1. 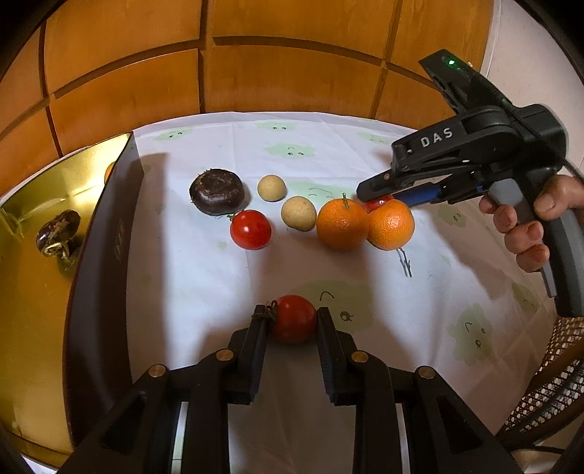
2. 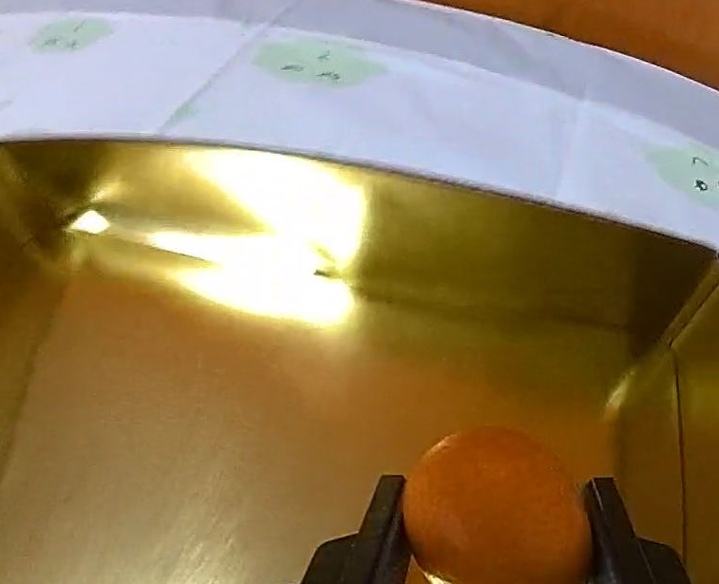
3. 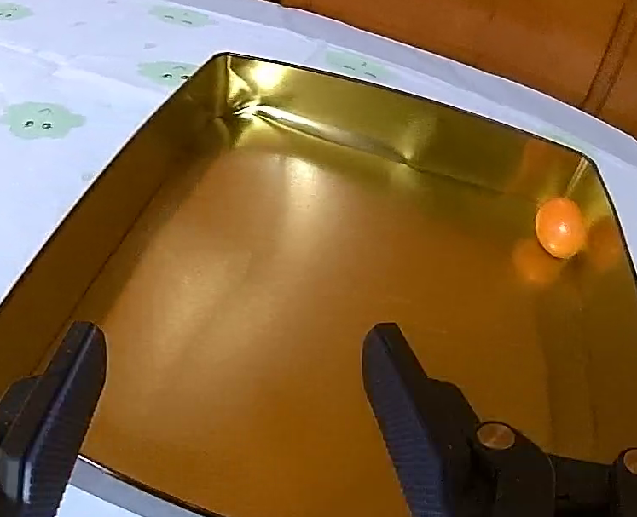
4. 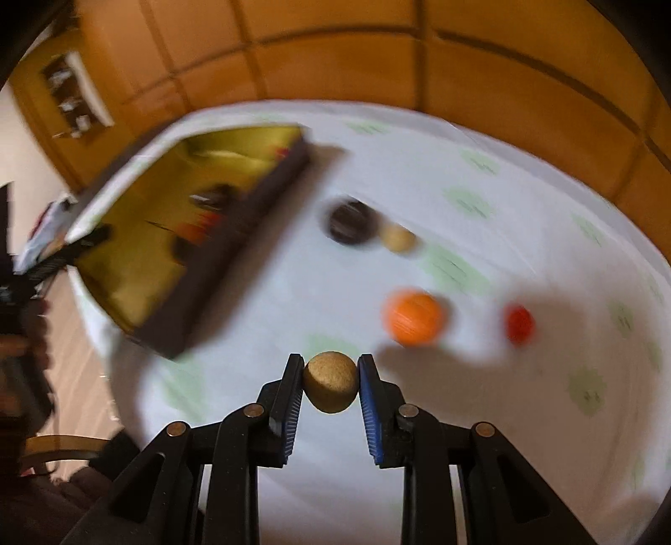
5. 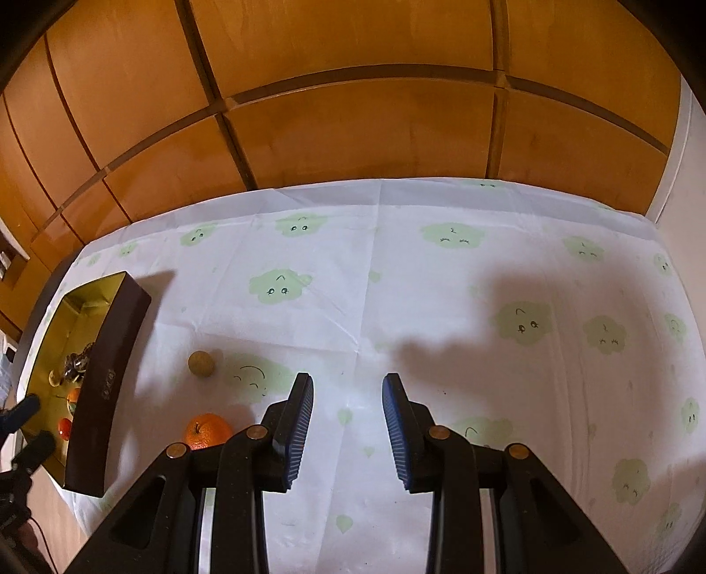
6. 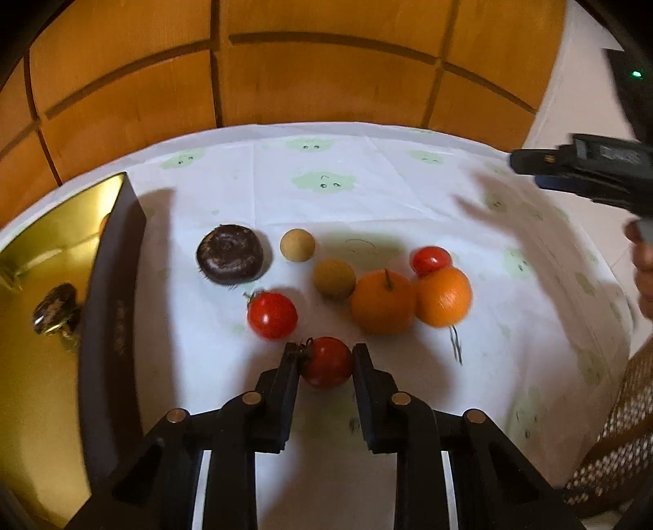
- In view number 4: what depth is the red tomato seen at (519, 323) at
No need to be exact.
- 6 inches from the camera.
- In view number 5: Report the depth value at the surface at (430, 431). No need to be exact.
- Roughly 3 inches from the viewpoint.
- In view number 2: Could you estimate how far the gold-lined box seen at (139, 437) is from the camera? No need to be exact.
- It's 7 inches away.
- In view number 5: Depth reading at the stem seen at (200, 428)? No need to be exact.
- 6 inches or so.
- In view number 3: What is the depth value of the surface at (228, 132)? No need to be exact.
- About 14 inches.
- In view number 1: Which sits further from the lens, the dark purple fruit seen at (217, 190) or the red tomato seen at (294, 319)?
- The dark purple fruit, it's more distant.
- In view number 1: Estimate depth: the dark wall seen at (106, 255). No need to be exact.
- Looks like 4 inches.
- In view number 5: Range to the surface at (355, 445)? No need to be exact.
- The surface at (355, 445) sits about 7 inches away.
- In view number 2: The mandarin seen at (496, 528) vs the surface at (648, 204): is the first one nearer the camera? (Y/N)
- Y
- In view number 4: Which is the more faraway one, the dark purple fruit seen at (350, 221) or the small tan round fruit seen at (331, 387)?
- The dark purple fruit is further.
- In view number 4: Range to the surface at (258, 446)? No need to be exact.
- Roughly 3 inches.
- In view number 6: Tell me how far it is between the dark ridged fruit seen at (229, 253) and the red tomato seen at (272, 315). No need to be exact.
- Somewhere around 2 inches.
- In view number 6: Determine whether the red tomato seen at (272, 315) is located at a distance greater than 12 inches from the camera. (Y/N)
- N
